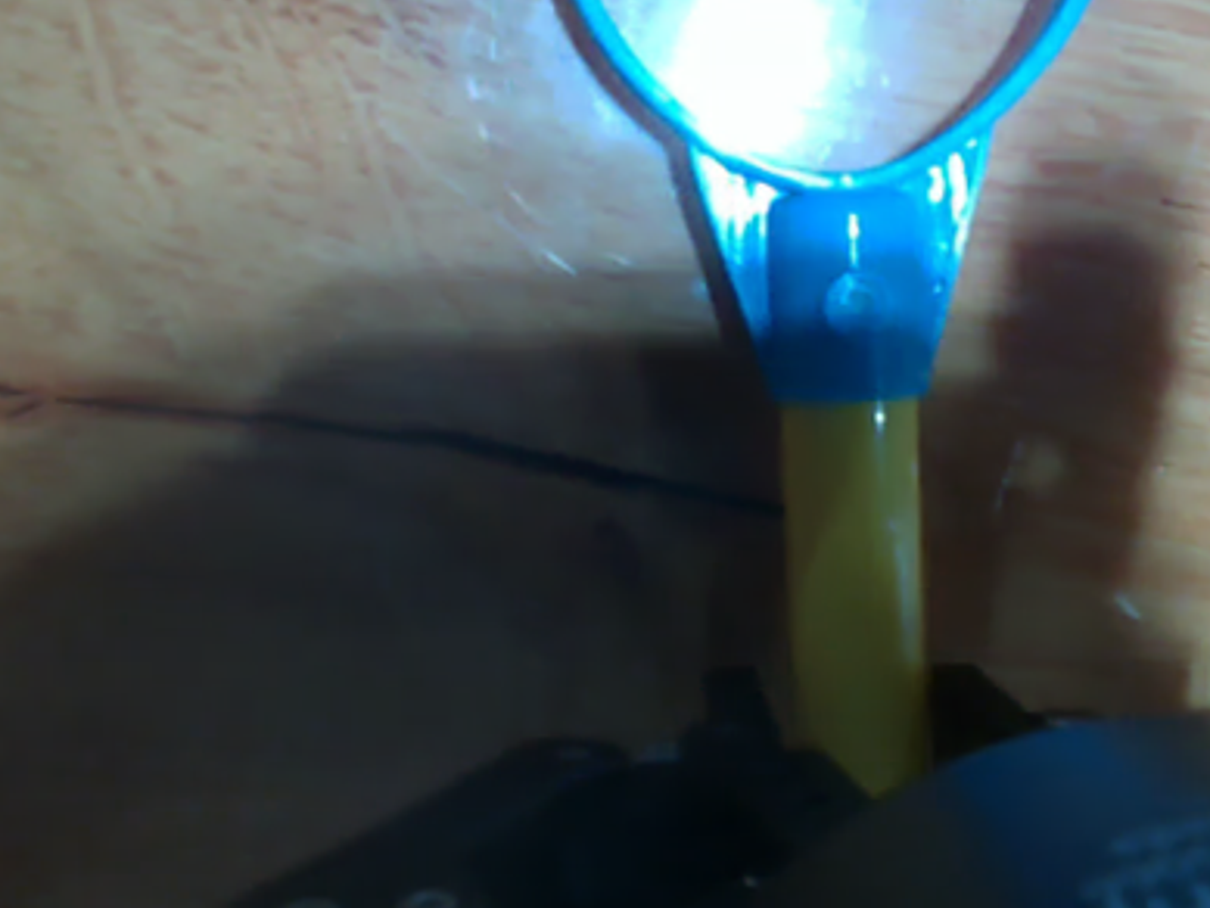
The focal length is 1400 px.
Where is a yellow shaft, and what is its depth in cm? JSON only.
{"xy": [844, 443], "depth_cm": 18.5}
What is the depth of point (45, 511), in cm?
21.2
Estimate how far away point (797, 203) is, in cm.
18.6
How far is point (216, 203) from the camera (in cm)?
20.7
